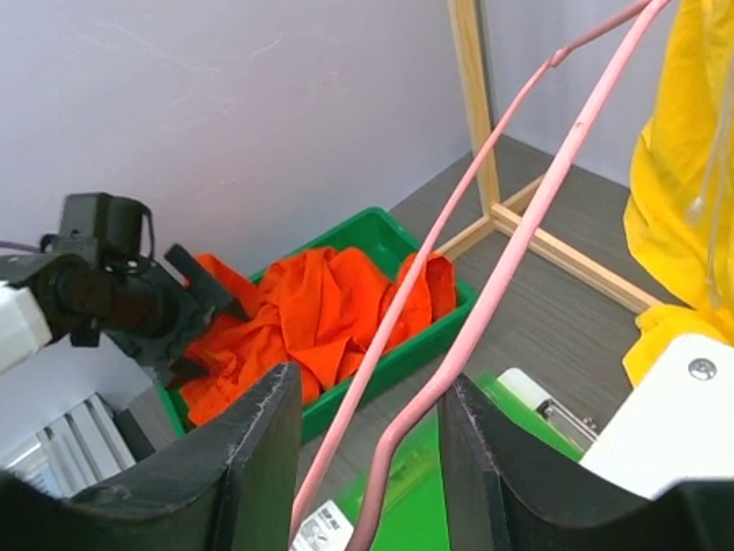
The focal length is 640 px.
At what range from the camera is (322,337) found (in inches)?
29.47

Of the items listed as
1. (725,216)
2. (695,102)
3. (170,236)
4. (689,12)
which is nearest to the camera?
(725,216)

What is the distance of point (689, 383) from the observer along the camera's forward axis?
291mm

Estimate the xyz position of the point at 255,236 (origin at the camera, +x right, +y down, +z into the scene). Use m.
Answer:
(-0.154, -0.054, 0.900)

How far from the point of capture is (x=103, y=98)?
70.0 cm

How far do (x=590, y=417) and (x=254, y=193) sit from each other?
1.668ft

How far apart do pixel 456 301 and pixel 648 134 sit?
0.993 ft

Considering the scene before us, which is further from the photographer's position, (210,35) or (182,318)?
(210,35)

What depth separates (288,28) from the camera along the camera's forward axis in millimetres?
787

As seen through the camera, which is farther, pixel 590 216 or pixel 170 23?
pixel 590 216

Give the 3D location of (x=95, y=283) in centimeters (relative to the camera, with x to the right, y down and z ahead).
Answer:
(-22.0, 0.7, 52.2)

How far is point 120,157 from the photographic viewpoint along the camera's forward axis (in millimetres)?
739

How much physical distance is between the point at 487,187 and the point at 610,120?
193mm

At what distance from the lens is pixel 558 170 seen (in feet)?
0.511

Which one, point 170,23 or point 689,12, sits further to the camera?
point 170,23

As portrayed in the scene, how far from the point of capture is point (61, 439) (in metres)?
0.820

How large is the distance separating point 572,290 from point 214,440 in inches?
29.36

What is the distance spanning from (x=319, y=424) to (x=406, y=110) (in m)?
0.489

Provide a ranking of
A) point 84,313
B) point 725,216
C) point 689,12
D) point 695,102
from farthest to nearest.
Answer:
point 695,102 > point 689,12 > point 725,216 > point 84,313

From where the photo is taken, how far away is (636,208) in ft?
2.673

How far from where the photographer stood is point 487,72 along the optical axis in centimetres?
100.2

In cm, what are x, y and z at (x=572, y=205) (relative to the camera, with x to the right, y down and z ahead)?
(28.9, -9.8, 89.5)

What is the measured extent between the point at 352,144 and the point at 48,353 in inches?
19.20
